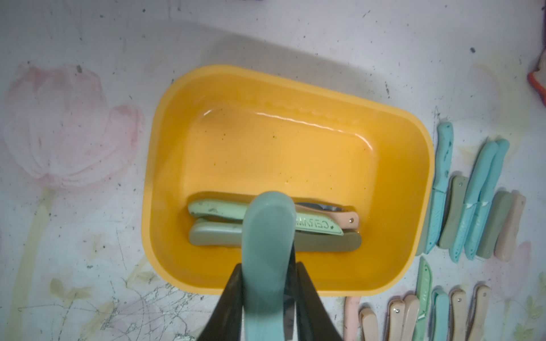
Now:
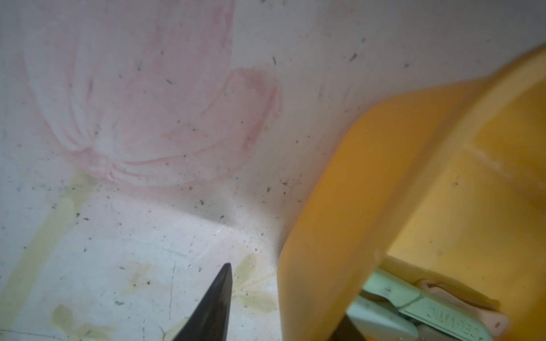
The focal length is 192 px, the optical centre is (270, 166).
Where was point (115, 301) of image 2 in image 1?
[87, 266]
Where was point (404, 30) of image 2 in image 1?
[193, 59]
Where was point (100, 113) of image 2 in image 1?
[48, 153]
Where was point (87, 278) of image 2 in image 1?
[65, 254]
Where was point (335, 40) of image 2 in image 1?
[159, 76]
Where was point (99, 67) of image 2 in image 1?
[42, 130]
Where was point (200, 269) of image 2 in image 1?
[133, 228]
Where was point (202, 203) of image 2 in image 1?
[120, 185]
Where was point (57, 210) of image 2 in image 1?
[37, 215]
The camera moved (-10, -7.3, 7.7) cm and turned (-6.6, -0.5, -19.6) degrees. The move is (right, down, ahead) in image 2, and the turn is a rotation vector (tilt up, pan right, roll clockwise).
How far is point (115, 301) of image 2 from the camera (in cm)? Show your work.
In image 1: (87, 266)
Lens distortion: small, but non-square pixels can throw off triangulation
Depth by eye ≈ 11.7 cm
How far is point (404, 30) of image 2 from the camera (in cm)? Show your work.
In image 1: (193, 59)
Lens distortion: small, but non-square pixels can throw off triangulation
Depth by eye ≈ 9.7 cm
